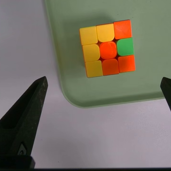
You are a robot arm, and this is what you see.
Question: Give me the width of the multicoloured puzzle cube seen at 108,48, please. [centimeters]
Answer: 5.5

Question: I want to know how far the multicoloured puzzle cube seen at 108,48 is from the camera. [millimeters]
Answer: 168

